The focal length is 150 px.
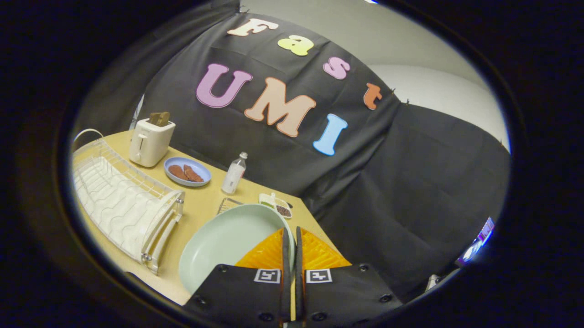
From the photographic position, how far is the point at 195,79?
0.576 metres

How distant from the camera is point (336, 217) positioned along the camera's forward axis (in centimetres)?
109.1

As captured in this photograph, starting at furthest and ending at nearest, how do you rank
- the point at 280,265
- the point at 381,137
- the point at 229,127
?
1. the point at 381,137
2. the point at 229,127
3. the point at 280,265

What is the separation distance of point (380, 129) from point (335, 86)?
54.6cm

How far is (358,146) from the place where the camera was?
1027mm

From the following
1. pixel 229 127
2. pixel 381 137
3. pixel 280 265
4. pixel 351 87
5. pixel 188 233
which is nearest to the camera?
pixel 280 265

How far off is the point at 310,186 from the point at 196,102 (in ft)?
3.225

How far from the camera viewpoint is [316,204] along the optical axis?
1.083 metres

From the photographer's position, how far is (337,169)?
108.8cm

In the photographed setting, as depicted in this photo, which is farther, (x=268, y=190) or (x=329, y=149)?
(x=329, y=149)

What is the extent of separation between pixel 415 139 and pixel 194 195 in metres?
1.470

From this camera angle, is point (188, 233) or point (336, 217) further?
point (336, 217)

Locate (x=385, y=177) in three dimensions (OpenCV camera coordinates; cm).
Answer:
(68.5, 7.0, 97.5)

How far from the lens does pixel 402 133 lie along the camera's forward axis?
1.003m

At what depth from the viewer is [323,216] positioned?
1.175 metres

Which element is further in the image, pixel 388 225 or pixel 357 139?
pixel 357 139

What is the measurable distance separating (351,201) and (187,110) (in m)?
1.337

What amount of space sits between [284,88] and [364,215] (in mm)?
1114

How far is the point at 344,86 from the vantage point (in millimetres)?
903

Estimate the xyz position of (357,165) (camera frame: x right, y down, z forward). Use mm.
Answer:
(492, -38, 1091)

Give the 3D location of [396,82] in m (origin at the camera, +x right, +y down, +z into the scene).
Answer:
(1.381, -1.354, 1.305)

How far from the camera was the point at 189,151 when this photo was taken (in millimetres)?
725

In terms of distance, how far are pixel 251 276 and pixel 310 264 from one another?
0.128ft
